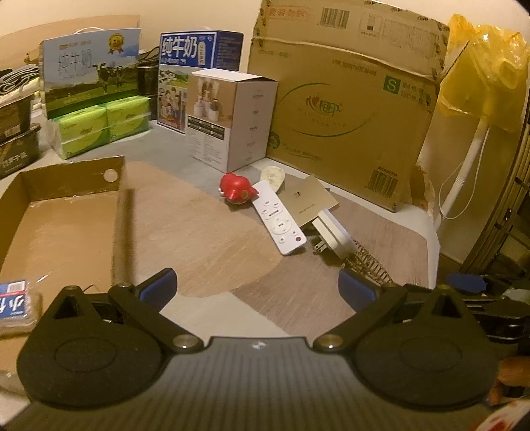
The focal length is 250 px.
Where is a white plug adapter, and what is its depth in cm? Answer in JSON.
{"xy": [335, 237], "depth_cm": 29.4}
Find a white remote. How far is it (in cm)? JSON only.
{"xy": [279, 216], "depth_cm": 35.7}
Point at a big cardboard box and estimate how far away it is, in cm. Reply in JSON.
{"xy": [348, 99], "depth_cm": 40.3}
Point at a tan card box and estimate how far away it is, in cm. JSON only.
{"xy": [307, 200], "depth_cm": 37.1}
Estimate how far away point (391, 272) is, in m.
0.318
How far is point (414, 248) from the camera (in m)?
0.366
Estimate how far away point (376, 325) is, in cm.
6.8
